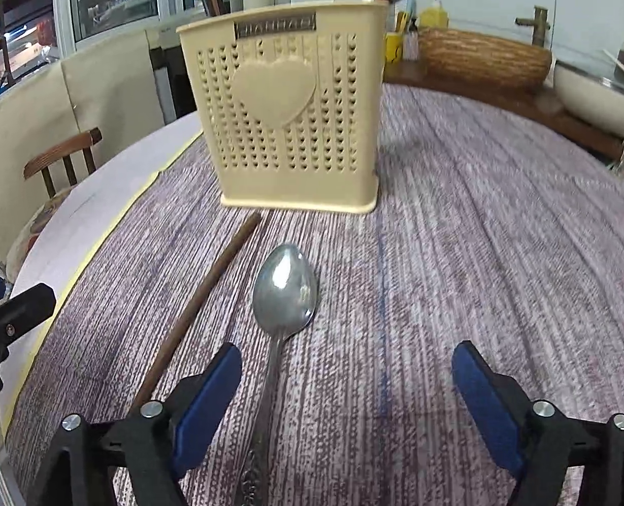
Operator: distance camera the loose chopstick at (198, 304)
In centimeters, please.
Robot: 18.1 cm
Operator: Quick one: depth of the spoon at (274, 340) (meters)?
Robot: 0.156 m
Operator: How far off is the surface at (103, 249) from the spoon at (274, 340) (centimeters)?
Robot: 19.5 cm
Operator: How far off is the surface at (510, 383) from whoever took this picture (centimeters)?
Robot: 7.2 cm
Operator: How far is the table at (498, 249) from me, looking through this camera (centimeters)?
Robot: 19.4 cm
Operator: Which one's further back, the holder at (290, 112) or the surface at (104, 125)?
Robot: the surface at (104, 125)
